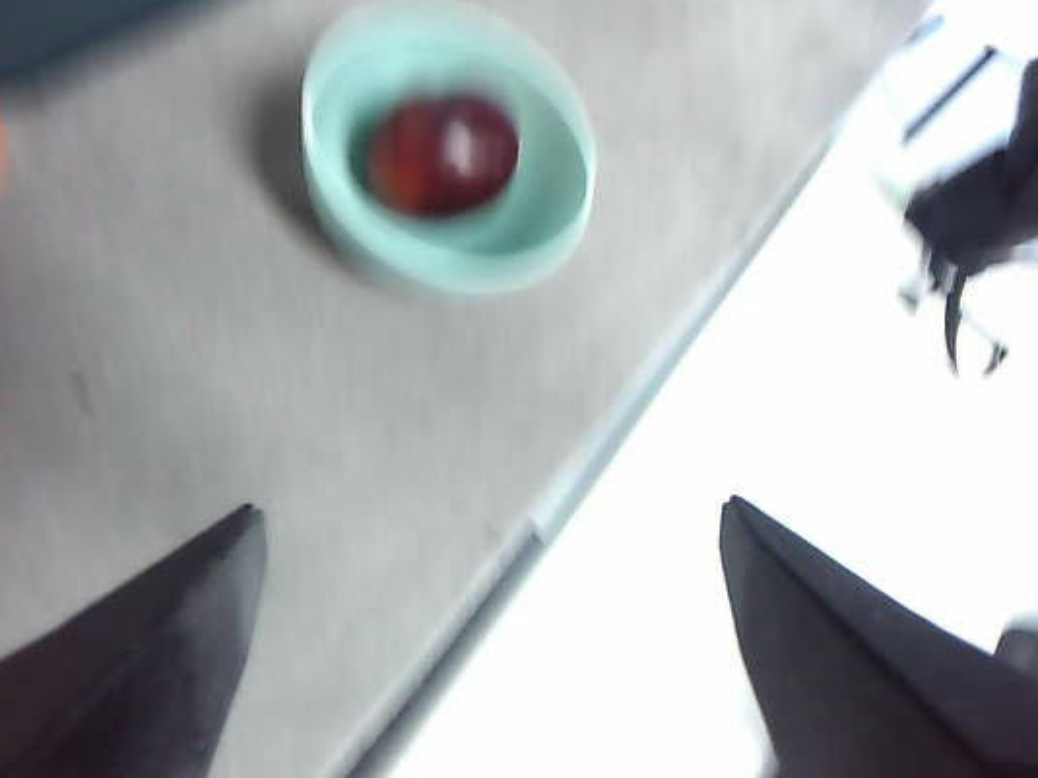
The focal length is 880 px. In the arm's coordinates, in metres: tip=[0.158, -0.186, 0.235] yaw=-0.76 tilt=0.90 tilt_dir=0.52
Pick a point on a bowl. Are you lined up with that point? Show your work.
Bowl: pixel (396, 49)
Going straight down, the gripper lands at: (288, 679)
Error right in the picture ≈ 0.012 m
Error up in the picture ≈ 0.247 m
Picture right, in the arm's axes = (cos(yaw), sin(yaw)) = (cos(-0.76), sin(-0.76)) = (0.725, -0.689)
Picture up, in the arm's axes = (-sin(yaw), cos(yaw)) = (0.689, 0.725)
Move = error right × picture right + error up × picture up = 0.012 × (0.725, -0.689) + 0.247 × (0.689, 0.725) = (0.179, 0.171) m
Goal = tip + move = (0.158, -0.186) + (0.179, 0.171) = (0.337, -0.015) m
Distance to move = √(0.179² + 0.171²) = 0.248 m
Lined up (within 0.02 m)? 0.248 ≥ 0.02, so no
